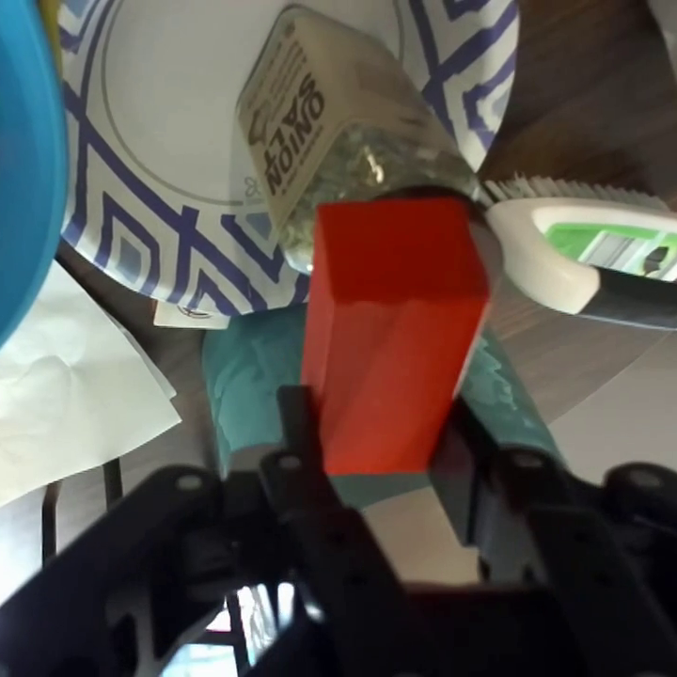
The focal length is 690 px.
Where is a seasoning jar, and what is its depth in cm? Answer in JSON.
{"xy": [347, 141], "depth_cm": 16.8}
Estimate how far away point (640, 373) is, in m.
1.373
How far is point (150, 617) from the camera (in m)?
0.104
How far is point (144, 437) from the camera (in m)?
0.326
